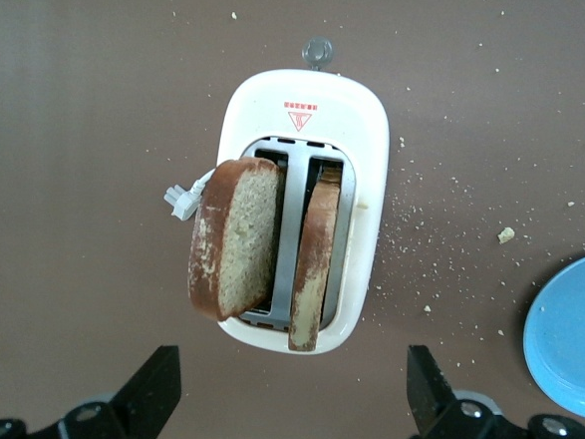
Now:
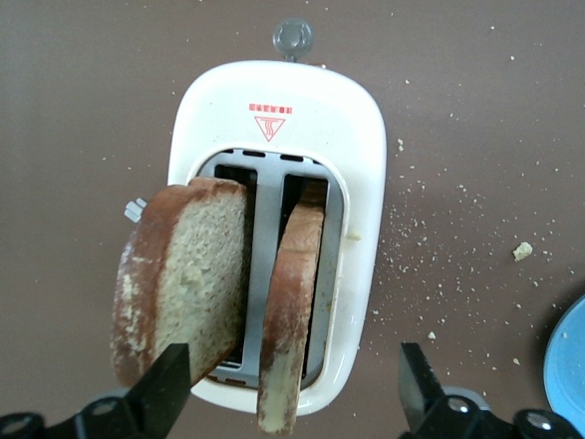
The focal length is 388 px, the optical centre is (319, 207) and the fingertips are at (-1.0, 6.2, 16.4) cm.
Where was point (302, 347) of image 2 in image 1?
[325, 277]
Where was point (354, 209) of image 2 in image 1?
[363, 184]
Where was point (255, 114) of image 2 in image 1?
[289, 110]
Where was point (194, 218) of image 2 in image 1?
[247, 183]
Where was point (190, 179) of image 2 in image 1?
[238, 158]
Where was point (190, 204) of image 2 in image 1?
[245, 172]
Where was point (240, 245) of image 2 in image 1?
[273, 213]
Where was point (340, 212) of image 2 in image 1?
[352, 187]
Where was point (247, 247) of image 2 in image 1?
[277, 216]
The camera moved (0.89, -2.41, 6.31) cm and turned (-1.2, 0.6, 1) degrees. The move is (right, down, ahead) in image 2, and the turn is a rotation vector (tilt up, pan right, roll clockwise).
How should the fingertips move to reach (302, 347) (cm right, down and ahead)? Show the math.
In image 1: (325, 277)
Lens distortion: small
Without the rotation = (325, 277) rotated by (1.2, -0.6, -1) degrees = (322, 269)
Shift in y = 269 − 347 = -78 px
Pixels from centre = 269 − 207 = 62 px
Depth = (focal length × move down − pixels from centre × move ahead) / shift = (388 × (-2.41) − 62 × 6.31) / (-78) = (-935.08 − 391.22) / (-78) = -1326.3 / (-78) = 17.0 cm
Right of the camera = (x − centre x) × depth / focal length = (302 − 319) × 17.0 / 388 = -0.7 cm
Down from the camera = (y − centre y) × depth / focal length = (347 − 207) × 17.0 / 388 = 6.1 cm
Offset = (right, down, depth) − fingertips = (-0.7, 6.1, 17.0) − (-1.0, 6.2, 16.4) = (0.3, -0.1, 0.6) cm
Is that point where the fingertips would close? maybe
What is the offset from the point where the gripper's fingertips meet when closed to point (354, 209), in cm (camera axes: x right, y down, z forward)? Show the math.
In image 1: (363, 184)
Lens distortion: small
Without the rotation = (363, 184) rotated by (1.2, -0.6, -1) degrees = (358, 175)
Shift in y = 175 − 209 = -34 px
Pixels from centre = 175 − 207 = -32 px
Depth = (focal length × move down − pixels from centre × move ahead) / shift = (388 × (-2.41) − (-32) × 6.31) / (-34) = (-935.08 − (-201.92)) / (-34) = -733.16 / (-34) = 21.6 cm
Right of the camera = (x − centre x) × depth / focal length = (354 − 319) × 21.6 / 388 = 1.9 cm
Down from the camera = (y − centre y) × depth / focal length = (209 − 207) × 21.6 / 388 = 0.1 cm
Offset = (right, down, depth) − fingertips = (1.9, 0.1, 21.6) − (-1.0, 6.2, 16.4) = (2.9, -6.1, 5.2) cm
Is that point where the fingertips would close? no
